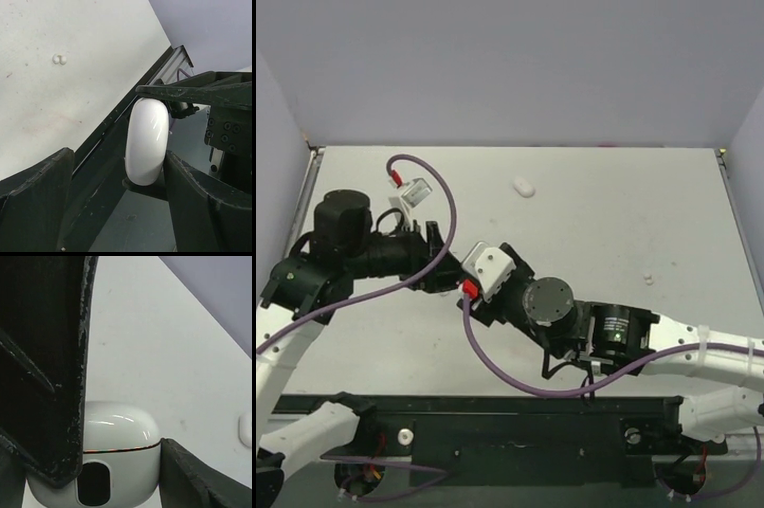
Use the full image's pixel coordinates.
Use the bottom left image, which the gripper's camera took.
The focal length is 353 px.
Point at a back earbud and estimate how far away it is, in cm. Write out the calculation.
Position in the image: (249, 430)
Opposite edges: (249, 412), (249, 448)
Apparent size = 448 - 412 = 36 px
Physical size ≈ 6.6 cm
Distance = focal length * physical size / apparent size = 353 * 6.6 / 36 = 64.7 cm
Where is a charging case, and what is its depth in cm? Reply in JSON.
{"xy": [114, 459], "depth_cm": 12.8}
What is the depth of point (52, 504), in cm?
13.4
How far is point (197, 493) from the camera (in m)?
0.088
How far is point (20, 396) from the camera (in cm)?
10.9
